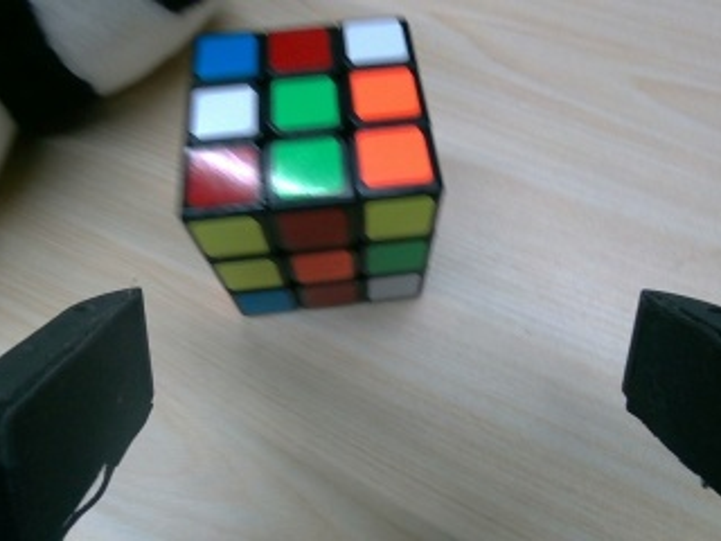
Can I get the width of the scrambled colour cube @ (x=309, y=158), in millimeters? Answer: About 55 millimeters.
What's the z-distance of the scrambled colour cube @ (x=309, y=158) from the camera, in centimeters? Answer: About 10.8 centimeters.
